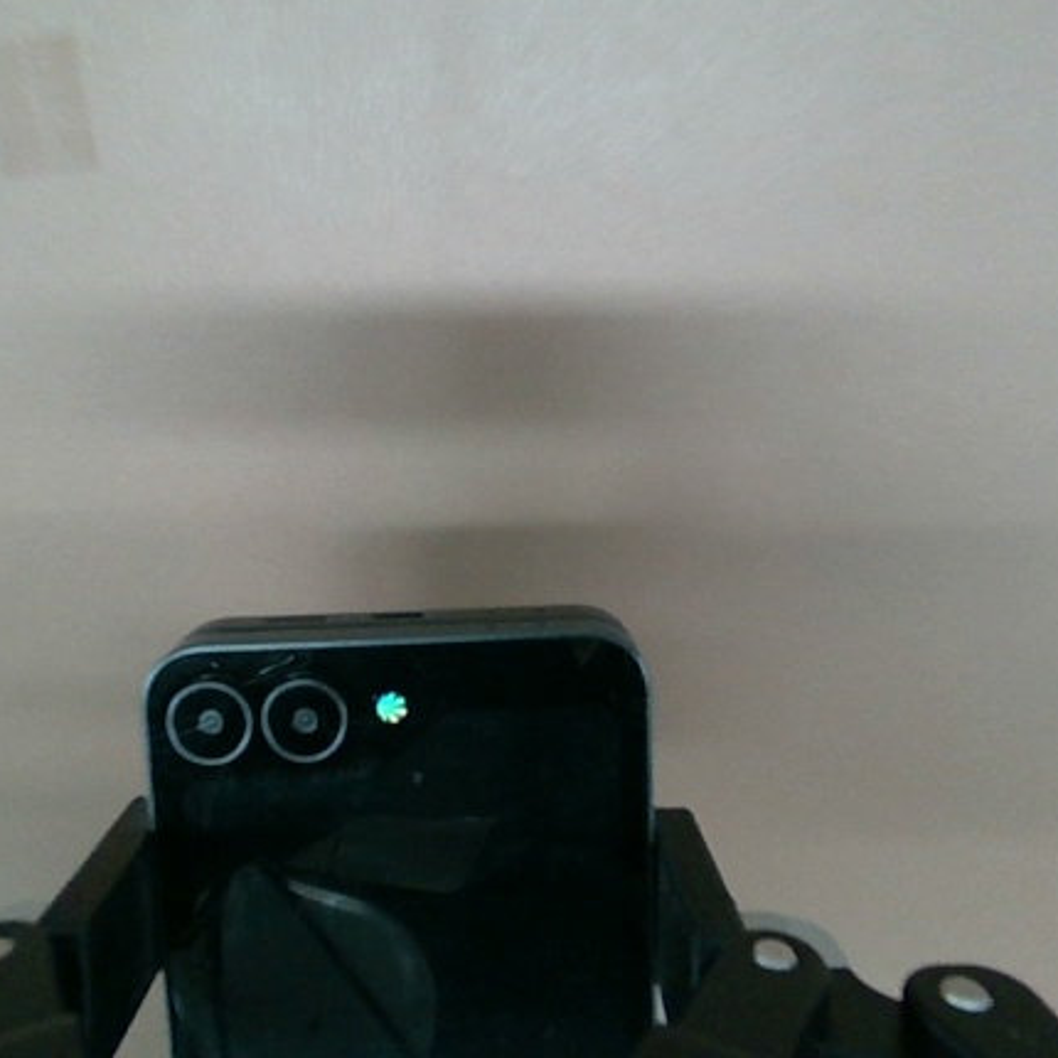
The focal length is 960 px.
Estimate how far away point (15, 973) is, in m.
0.11
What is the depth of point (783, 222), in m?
0.23
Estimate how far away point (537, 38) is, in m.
0.22
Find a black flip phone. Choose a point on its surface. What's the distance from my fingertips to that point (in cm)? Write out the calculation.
Where the fingertips would meet: pixel (412, 838), depth ≈ 16.4 cm
Black flip phone: pixel (402, 798), depth ≈ 13.3 cm
Ahead = object depth − fingertip depth = 13.3 − 16.4 = -3.1 cm
Right of the fingertips ≈ 0.0 cm
Down from the fingertips ≈ -1.7 cm
Distance = √(ahead² + right² + down²) = √((-3.1)² + 0.0² + (-1.7)²) = 3.5 cm
